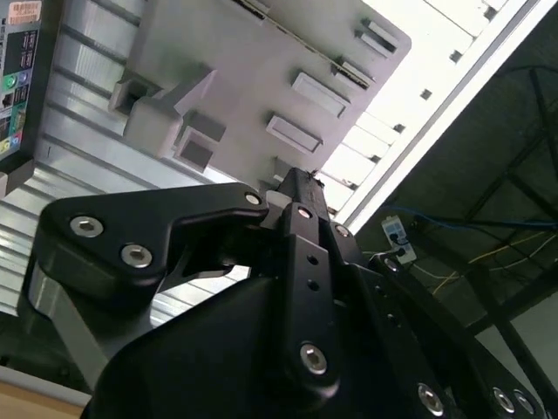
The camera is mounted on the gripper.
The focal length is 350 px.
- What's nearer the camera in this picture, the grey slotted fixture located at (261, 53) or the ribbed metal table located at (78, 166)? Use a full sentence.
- Of the grey slotted fixture located at (261, 53) and the ribbed metal table located at (78, 166), the lower depth value goes to the grey slotted fixture.
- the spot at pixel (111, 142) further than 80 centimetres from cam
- No
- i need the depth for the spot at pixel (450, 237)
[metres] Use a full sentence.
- In camera coordinates, the spot at pixel (450, 237) has a depth of 1.364 metres.
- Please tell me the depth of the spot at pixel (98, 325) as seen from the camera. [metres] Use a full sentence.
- The spot at pixel (98, 325) appears at a camera distance of 0.066 metres.
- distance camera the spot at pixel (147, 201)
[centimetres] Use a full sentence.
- The camera sees the spot at pixel (147, 201) at a depth of 8.9 centimetres.
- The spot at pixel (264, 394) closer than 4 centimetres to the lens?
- No
